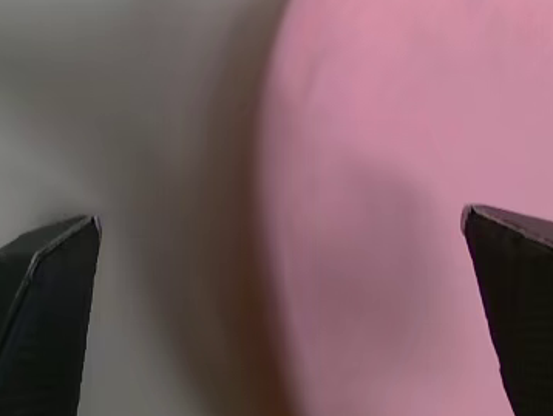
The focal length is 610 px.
(1) Is it pixel (226, 5) or pixel (91, 246) that's closer to the camera?
a. pixel (91, 246)
b. pixel (226, 5)
Solution: a
(2) how far away is pixel (96, 98) from the camera in this shot
a. 5 cm
b. 7 cm
c. 17 cm
d. 11 cm
Solution: d
(3) Camera-to-pixel (550, 225) range?
a. 9 cm
b. 6 cm
Solution: a
(4) What depth does the camera see pixel (61, 30) at?
a. 20 cm
b. 37 cm
c. 11 cm
Solution: c
(5) Compare pixel (439, 78) with pixel (57, 231): which one is closer to the camera?
a. pixel (439, 78)
b. pixel (57, 231)
Solution: b
(6) Distance from pixel (550, 225) to pixel (226, 5)?
a. 4 cm
b. 8 cm
Solution: b
